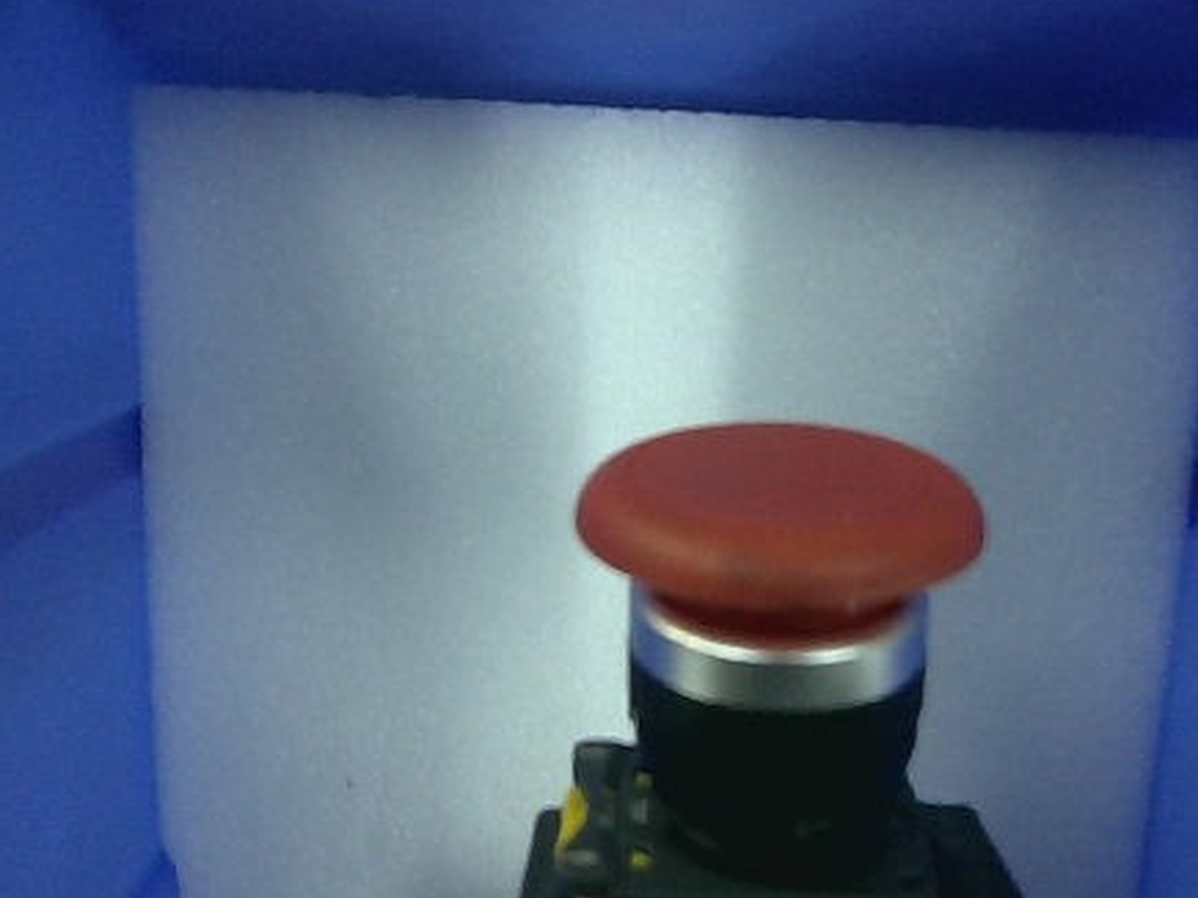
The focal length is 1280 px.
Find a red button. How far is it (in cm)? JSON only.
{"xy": [761, 527], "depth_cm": 11.9}
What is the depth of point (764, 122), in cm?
20.5
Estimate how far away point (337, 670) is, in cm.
22.4
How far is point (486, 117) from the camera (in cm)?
20.5
